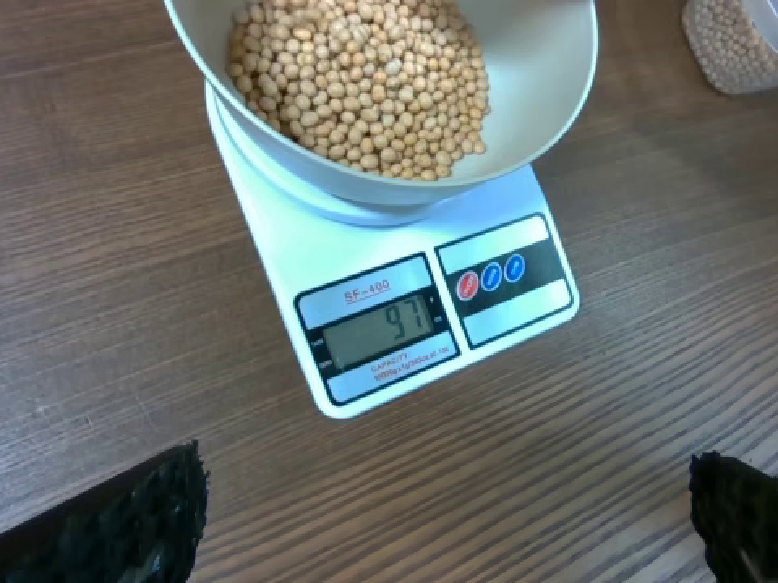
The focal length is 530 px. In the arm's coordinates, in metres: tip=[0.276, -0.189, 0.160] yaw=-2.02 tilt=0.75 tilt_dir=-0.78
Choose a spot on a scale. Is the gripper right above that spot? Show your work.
Scale: at (418, 285)
Spot straight below the gripper: (356, 441)
Offset right in the picture ≈ 0.023 m
Offset up in the picture ≈ 0.076 m
Picture right, in the arm's axes = (cos(yaw), sin(yaw)) = (cos(-2.02), sin(-2.02)) = (-0.434, -0.901)
Picture up, in the arm's axes = (-sin(yaw), cos(yaw)) = (0.901, -0.434)
Move = offset right · picture right + offset up · picture up = 0.023 · (-0.434, -0.901) + 0.076 · (0.901, -0.434) = (0.058, -0.054) m
Goal = tip + move = (0.276, -0.189) + (0.058, -0.054) = (0.334, -0.243) m
Length of the move = √(0.058² + (-0.054)²) = 0.079 m
Lined up (within 0.02 m)? 0.079 ≥ 0.02, so no
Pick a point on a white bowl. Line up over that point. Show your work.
White bowl: at (537, 33)
Spot straight below the gripper: (356, 441)
Offset right in the picture ≈ 0.065 m
Offset up in the picture ≈ 0.191 m
Picture right, in the arm's axes = (cos(yaw), sin(yaw)) = (cos(-2.02), sin(-2.02)) = (-0.434, -0.901)
Picture up, in the arm's axes = (-sin(yaw), cos(yaw)) = (0.901, -0.434)
Move = offset right · picture right + offset up · picture up = 0.065 · (-0.434, -0.901) + 0.191 · (0.901, -0.434) = (0.144, -0.141) m
Goal = tip + move = (0.276, -0.189) + (0.144, -0.141) = (0.420, -0.330) m
Length of the move = √(0.144² + (-0.141)²) = 0.202 m
Lined up before the move (within 0.02 m)? 0.202 ≥ 0.02, so no
